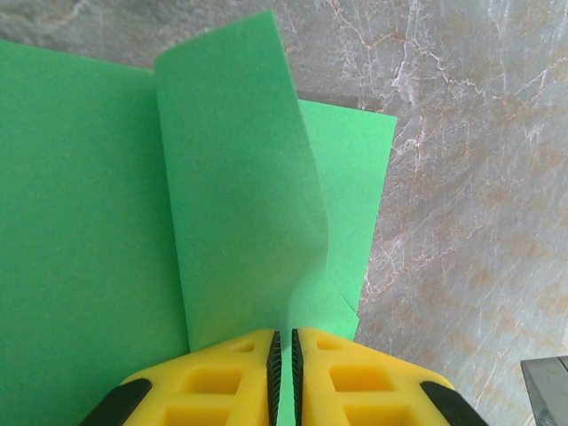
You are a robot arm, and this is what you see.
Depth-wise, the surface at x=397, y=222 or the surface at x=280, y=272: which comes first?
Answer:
The surface at x=280, y=272.
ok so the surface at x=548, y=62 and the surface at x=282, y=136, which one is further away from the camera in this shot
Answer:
I'd go with the surface at x=548, y=62.
